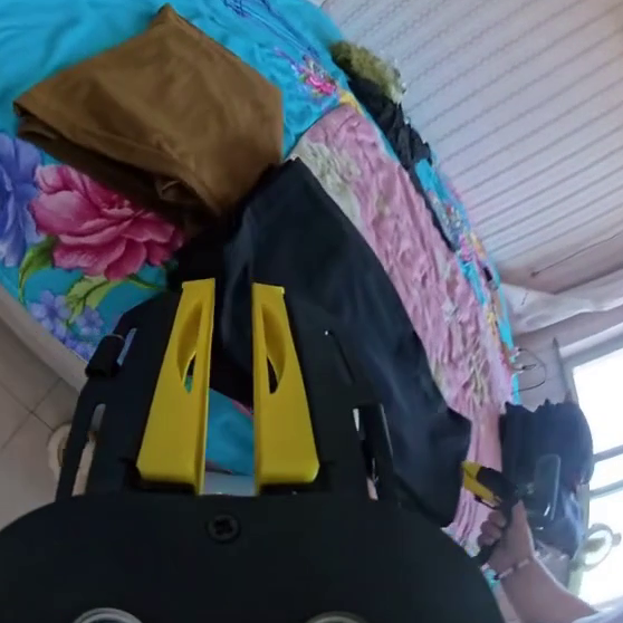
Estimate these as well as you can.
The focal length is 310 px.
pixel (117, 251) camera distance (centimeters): 23.4
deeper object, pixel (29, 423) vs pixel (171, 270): pixel (29, 423)
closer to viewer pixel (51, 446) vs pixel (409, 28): pixel (51, 446)
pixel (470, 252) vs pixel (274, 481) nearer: pixel (274, 481)
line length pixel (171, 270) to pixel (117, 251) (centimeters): 5.2
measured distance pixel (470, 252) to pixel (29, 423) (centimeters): 191.2
